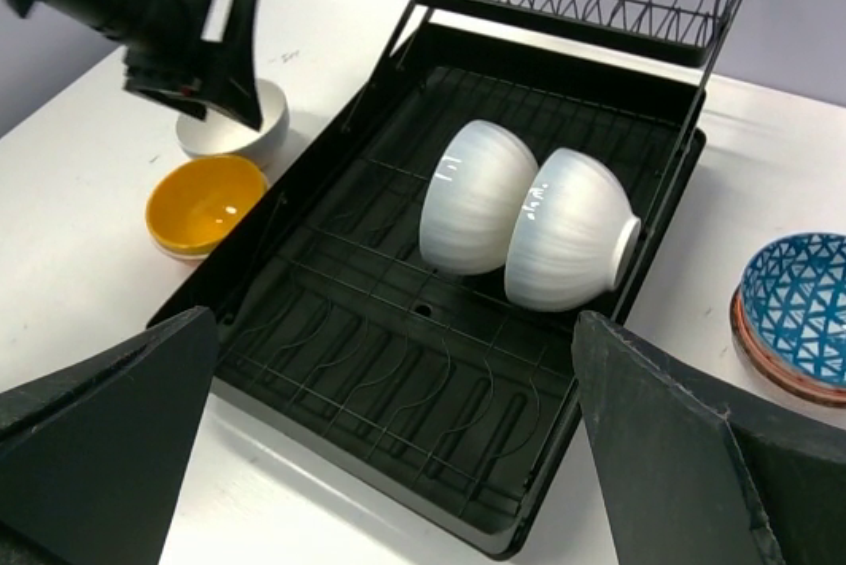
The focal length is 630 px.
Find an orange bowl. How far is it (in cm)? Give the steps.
Pixel: (197, 204)
Edge pixels: (157, 245), (244, 158)
Size in pixels = sqrt((244 - 157)^2 + (245 - 158)^2) = 123 px
Physical size: about 11.5 cm
Distance = focal length * physical size / size in pixels = 630 * 11.5 / 123 = 58.9 cm
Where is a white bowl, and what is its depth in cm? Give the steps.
Pixel: (487, 169)
Edge pixels: (449, 271), (501, 127)
Size in pixels = sqrt((501 - 449)^2 + (271 - 127)^2) = 153 px
Physical size: about 10.9 cm
Distance = focal length * physical size / size in pixels = 630 * 10.9 / 153 = 44.9 cm
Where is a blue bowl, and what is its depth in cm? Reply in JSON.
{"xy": [826, 296], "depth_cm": 45.5}
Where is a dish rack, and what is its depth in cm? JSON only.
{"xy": [403, 368], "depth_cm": 49.1}
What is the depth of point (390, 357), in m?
0.50
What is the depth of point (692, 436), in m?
0.08
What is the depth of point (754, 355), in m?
0.42
